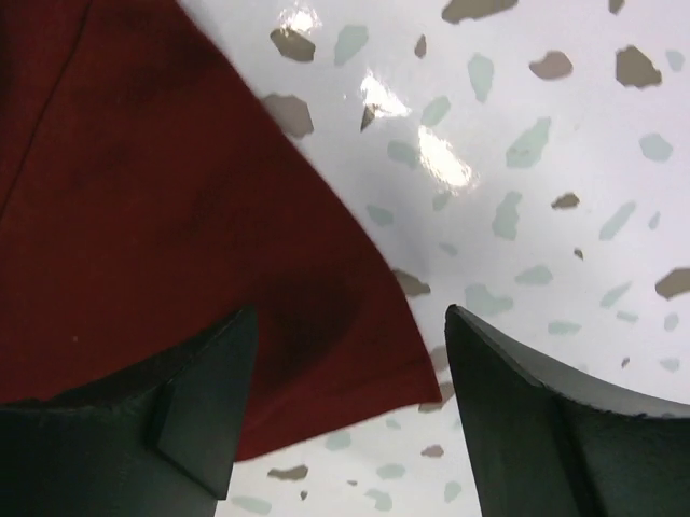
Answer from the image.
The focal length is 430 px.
In this image, the depth of point (350, 346) is roughly 0.169 metres.
The depth of point (499, 348) is 0.102 metres.
The estimated depth of point (328, 120) from the camera is 0.139 metres.
A straight line from point (196, 344) to point (499, 348) would be 0.075 metres long.
Between point (632, 67) and point (196, 344), the one more in the foreground is point (196, 344).
Seen from the camera, point (469, 497) lies at a depth of 0.221 metres.
